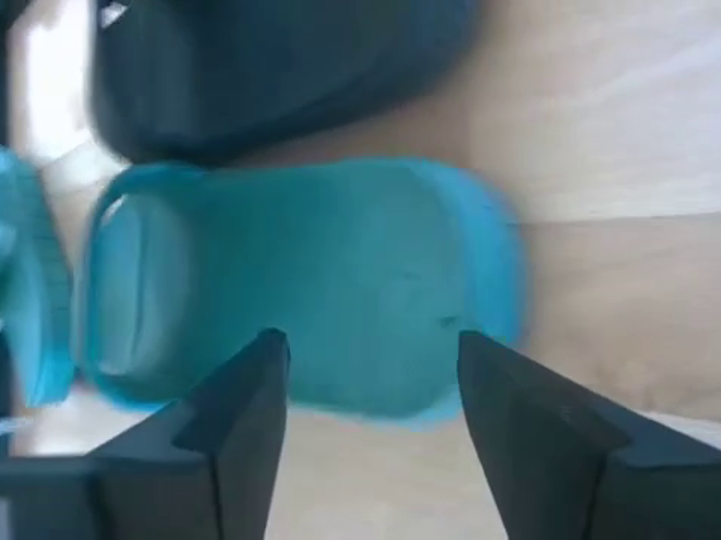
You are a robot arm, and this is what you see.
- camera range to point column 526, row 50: 0.141m
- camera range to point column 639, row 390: 0.125m
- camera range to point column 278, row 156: 0.211m
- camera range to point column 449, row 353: 0.155m
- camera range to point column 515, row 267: 0.144m
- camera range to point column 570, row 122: 0.134m
